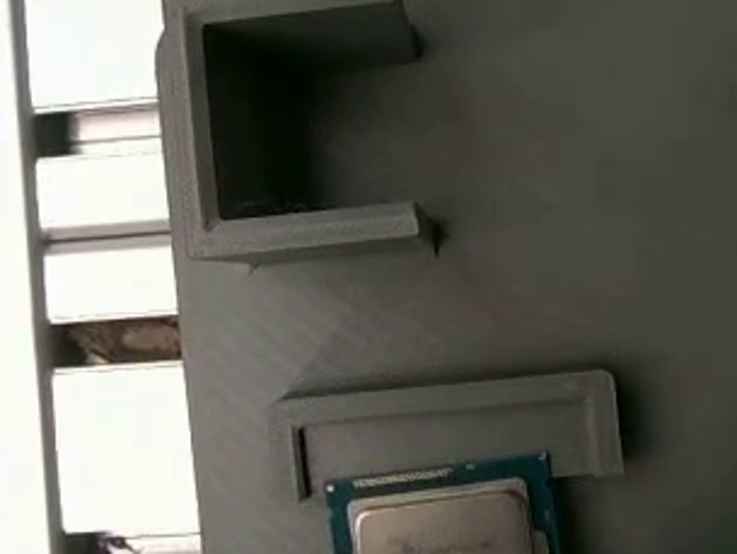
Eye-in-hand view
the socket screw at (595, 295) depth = not in this picture
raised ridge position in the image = (455, 414)
